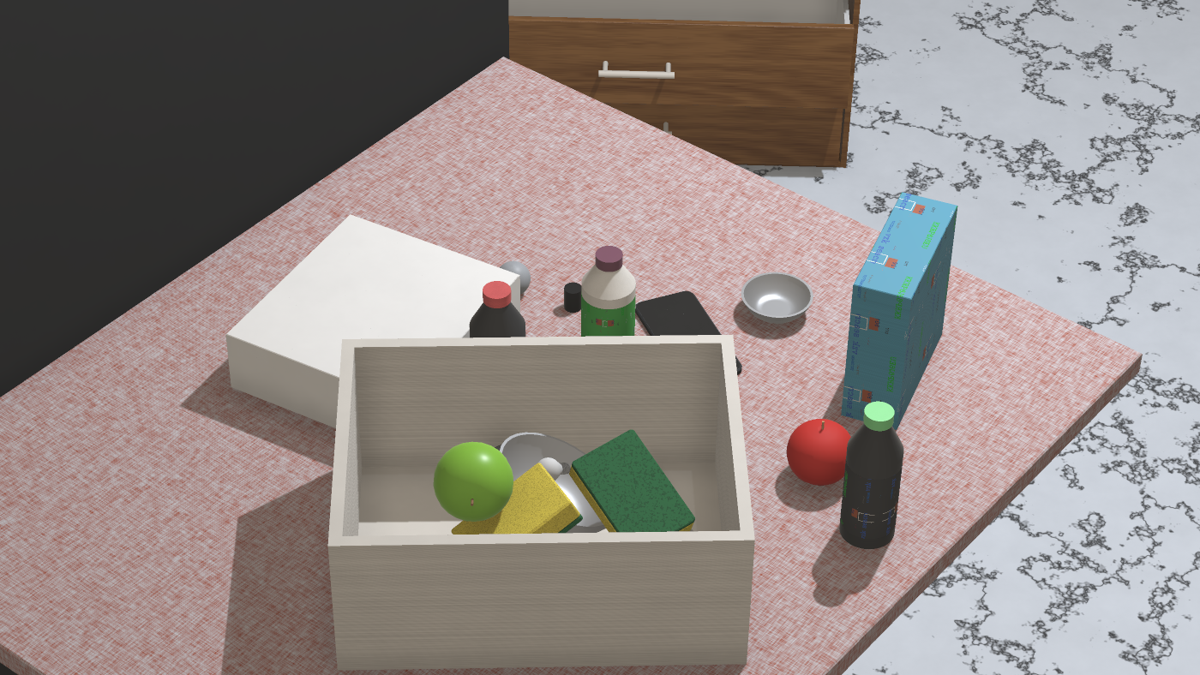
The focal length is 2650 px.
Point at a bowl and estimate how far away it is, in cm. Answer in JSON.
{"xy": [777, 296], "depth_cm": 302.8}
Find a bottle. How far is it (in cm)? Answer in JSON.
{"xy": [608, 296], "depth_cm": 288.2}
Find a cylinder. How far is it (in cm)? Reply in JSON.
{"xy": [573, 297], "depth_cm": 299.5}
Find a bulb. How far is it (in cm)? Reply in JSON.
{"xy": [555, 467], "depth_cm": 262.3}
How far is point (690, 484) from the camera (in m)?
2.790
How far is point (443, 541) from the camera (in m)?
2.483
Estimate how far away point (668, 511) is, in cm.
261.7
